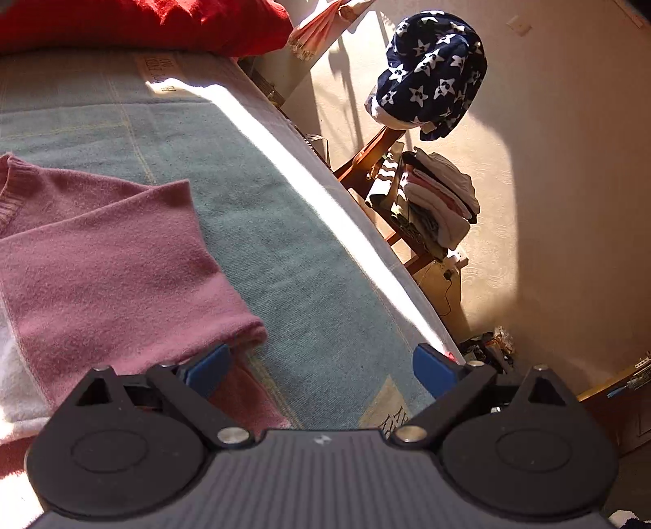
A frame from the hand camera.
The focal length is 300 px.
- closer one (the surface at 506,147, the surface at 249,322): The surface at 249,322
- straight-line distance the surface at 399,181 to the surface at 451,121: 10.7 inches
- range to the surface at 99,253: 6.6 inches
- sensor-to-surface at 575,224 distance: 36.4 inches
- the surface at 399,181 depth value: 37.8 inches
